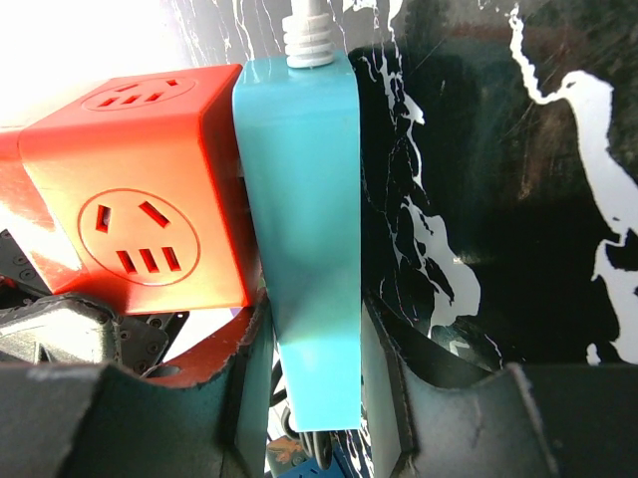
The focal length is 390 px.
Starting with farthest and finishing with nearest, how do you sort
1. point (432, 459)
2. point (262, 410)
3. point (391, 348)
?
point (262, 410)
point (391, 348)
point (432, 459)

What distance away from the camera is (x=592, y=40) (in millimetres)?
60

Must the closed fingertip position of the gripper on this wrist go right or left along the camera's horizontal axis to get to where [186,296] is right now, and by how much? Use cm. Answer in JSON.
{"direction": "left", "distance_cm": 3.8}

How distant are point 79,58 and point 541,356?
2.447 feet

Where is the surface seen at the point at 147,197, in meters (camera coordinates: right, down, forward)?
(-0.043, -0.011, 0.094)

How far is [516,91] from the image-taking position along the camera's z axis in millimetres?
75

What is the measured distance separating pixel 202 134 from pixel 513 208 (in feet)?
0.23

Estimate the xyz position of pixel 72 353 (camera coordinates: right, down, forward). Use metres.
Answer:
(-0.074, 0.032, 0.114)

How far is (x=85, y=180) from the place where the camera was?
0.300ft

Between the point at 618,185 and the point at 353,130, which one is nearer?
the point at 618,185

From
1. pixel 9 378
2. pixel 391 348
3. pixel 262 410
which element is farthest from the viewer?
pixel 262 410

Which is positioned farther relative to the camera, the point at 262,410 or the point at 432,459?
the point at 262,410

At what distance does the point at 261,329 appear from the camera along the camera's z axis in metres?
0.11

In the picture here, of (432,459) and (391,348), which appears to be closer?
(432,459)

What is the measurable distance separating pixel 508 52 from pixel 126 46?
0.70 metres

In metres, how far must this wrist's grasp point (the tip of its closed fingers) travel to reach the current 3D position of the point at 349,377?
0.04

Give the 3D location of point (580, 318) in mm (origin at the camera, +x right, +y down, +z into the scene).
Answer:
(51, 15, 77)

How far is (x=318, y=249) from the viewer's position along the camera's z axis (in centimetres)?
11.5

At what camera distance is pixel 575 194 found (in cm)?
7.0

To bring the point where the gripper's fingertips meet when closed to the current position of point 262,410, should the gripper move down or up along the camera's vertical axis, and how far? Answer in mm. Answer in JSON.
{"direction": "down", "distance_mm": 28}

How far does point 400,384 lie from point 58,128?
93 mm

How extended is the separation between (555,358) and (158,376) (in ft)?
0.27

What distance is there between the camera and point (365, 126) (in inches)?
5.15

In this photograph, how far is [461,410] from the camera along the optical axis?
4.7 centimetres

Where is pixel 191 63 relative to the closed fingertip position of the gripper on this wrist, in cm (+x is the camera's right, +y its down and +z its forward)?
(-14.2, -21.6, 27.5)

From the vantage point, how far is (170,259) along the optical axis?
4.22 inches

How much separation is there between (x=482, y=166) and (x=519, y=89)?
1.9 centimetres
